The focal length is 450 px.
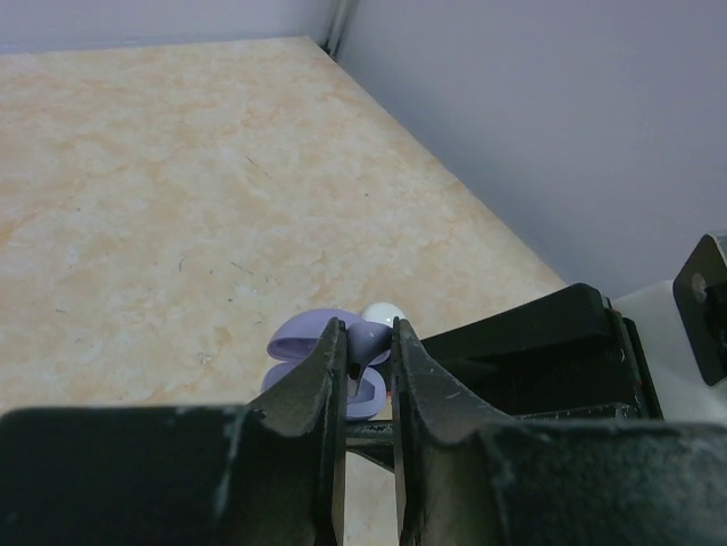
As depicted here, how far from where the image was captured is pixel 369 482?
1.178 feet

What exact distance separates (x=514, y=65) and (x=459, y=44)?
0.306 ft

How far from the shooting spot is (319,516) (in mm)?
68

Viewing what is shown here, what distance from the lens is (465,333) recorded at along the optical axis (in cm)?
18.6

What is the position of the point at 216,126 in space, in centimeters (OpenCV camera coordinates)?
(-18.9, -18.1, 54.6)

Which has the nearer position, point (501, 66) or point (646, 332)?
point (646, 332)

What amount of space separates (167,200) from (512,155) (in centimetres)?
47.4

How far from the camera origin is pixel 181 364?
14.22 inches

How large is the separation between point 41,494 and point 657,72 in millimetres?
631

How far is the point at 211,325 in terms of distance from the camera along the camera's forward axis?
1.280ft

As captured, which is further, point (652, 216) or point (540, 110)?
point (540, 110)

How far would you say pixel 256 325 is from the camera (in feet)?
1.331

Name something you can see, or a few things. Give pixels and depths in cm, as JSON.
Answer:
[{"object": "greyish-purple earbud", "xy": [374, 338], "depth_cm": 14.2}]

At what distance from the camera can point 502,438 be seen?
0.033 meters

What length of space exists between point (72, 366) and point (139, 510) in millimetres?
370

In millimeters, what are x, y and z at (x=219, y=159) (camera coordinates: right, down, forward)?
(-174, -132, 514)

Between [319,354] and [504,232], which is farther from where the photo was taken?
[504,232]

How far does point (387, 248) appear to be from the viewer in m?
0.525
